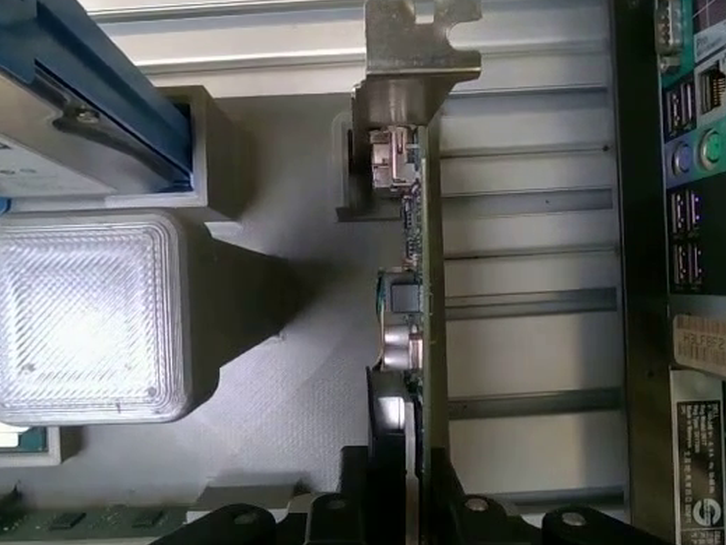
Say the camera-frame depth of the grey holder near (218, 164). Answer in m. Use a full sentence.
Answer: Measured from the camera, the grey holder near (218, 164) is 0.185 m away.
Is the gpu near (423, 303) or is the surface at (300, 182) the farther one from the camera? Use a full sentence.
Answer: Looking at the gpu near (423, 303) and the surface at (300, 182), the one further back is the surface at (300, 182).
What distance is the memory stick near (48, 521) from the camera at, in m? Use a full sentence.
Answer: The distance between the lens and the memory stick near (48, 521) is 0.198 m.
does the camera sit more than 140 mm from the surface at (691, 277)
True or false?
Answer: True.
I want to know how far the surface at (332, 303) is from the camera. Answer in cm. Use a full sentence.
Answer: From the viewpoint of this photo, the surface at (332, 303) is 20.9 cm away.
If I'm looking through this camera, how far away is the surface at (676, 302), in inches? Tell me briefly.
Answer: The depth of the surface at (676, 302) is 7.5 in.
